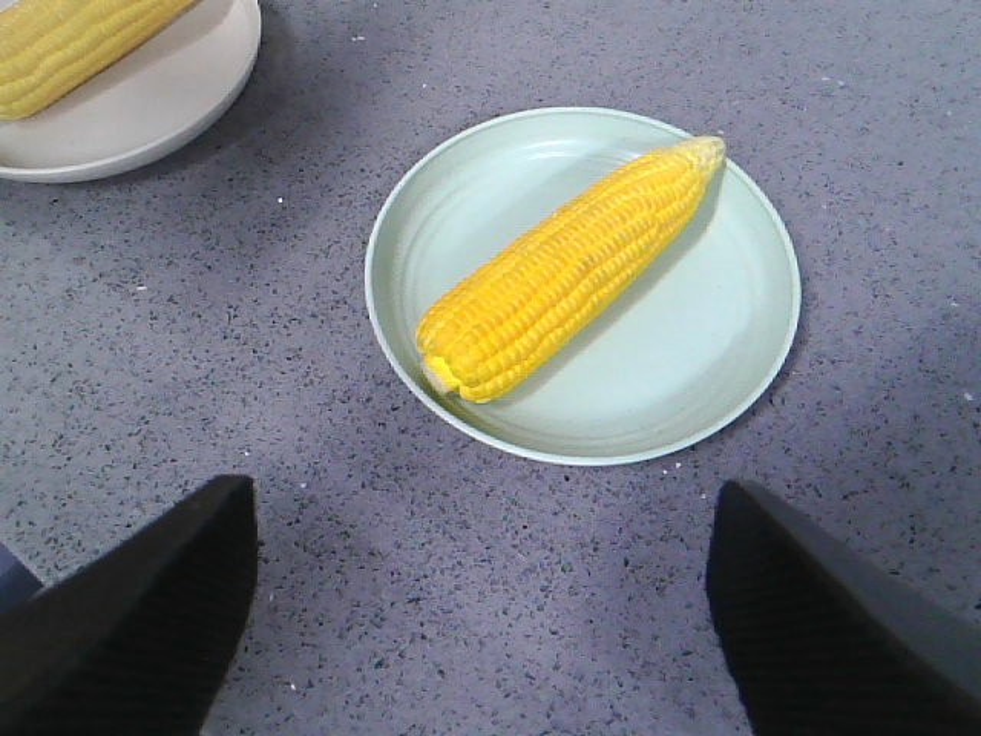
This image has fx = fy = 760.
Report the horizontal and vertical correction that brings the gripper in line with the cream plate at (152, 115). Answer in a sentence. Answer: Depth aside, aligning with the cream plate at (152, 115) needs a move of 17.2 cm left and 3.8 cm up.
L/R offset to the pale green plate at (707, 368) from the tips? Answer in a sentence. Answer: The left-right offset of the pale green plate at (707, 368) with respect to the end effector is 9.2 cm right.
How far in the gripper's pointing direction does the cream plate at (152, 115) lie beyond the fingertips? Answer in a sentence. Answer: The along-axis distance from the fingertips to the cream plate at (152, 115) works out to 31.2 cm.
How far must you still advance to be level with the pale green plate at (707, 368)? Answer in a sentence. Answer: Projected onto the approach axis, the distance from the fingertips to the pale green plate at (707, 368) comes to 18.9 cm.
